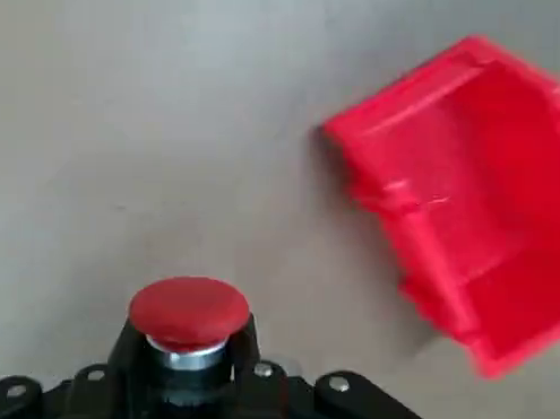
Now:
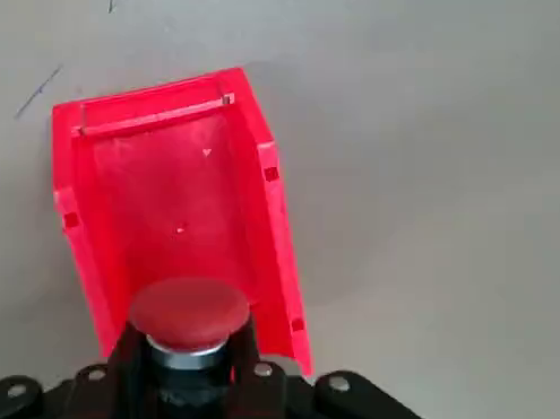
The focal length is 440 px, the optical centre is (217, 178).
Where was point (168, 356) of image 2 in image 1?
moved
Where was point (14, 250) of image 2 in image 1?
[293, 258]
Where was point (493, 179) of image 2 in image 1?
out of view
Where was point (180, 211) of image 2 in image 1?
[436, 180]
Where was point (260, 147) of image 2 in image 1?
[549, 93]
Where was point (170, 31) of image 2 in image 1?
[384, 23]
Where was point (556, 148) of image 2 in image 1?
out of view
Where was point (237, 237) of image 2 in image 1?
[491, 189]
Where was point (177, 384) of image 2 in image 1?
moved
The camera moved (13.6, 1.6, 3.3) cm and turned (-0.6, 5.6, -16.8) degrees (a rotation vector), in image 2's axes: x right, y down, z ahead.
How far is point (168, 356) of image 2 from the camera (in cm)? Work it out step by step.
Match in image 1: it moved, so can't triangulate
Estimated depth ≈ 12.2 cm
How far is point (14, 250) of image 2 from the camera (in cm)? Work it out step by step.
Match in image 1: (293, 258)
Lens distortion: small
Without the rotation = (293, 258) rotated by (0.6, -5.6, 16.8) degrees = (225, 265)
Parallax in x = 225 - 14 = 211 px
Pixels from centre = 225 - 217 = 8 px
Depth = (focal length * move right - pixels from centre * move ahead) / parallax = (440 * 13.6 - 8 * 3.3) / 211 = (5984 - 26.4) / 211 = 5957.6 / 211 = 28.2 cm
